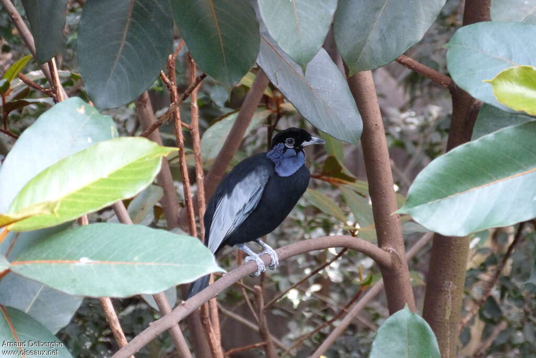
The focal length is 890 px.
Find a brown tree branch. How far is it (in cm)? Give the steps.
Position in the image: (382, 191)
Edge pixels: (361, 73), (402, 306)
Size in the image = sqrt((402 - 361)^2 + (306 - 73)^2) = 237 px
Physical size ≈ 37.7 cm
Depth = focal length * physical size / size in the image = 890 * 37.7 / 237 = 141.6 cm
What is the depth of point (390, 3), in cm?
110.7
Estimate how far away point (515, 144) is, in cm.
98.3
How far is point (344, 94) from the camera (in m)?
1.21
